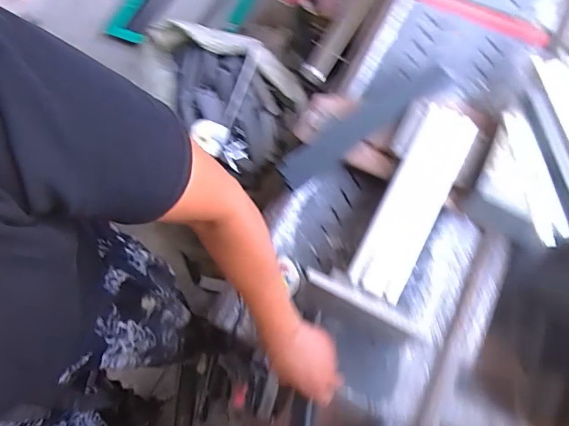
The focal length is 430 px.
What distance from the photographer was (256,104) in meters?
0.988

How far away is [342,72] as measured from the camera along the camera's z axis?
0.975 meters

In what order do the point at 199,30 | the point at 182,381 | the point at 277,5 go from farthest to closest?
the point at 277,5
the point at 182,381
the point at 199,30

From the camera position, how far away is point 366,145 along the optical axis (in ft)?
2.639

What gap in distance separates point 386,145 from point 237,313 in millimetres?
399

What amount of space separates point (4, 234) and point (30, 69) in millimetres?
87

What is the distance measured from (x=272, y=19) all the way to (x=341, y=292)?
1.568 meters

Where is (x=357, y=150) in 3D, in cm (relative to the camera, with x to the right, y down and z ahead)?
(13.5, -11.5, 80.1)

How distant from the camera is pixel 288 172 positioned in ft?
2.500

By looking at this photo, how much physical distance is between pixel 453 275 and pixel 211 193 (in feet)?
1.763

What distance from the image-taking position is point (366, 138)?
808mm

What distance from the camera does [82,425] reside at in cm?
73.5

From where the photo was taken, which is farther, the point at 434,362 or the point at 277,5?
the point at 277,5

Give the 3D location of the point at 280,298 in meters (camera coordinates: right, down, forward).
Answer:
(-0.005, 0.102, 0.516)

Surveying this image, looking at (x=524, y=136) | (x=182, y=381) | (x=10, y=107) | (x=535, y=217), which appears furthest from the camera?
(x=182, y=381)

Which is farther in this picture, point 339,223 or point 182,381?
point 182,381

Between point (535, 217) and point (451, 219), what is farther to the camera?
point (451, 219)

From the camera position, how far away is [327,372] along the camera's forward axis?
24.15 inches

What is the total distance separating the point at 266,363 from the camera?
130.1 centimetres

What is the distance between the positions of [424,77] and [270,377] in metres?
0.930

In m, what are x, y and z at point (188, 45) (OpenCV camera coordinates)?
(-0.228, -0.399, 1.028)

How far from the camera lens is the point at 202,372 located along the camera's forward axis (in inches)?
52.41

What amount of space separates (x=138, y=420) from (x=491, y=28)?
1283 millimetres
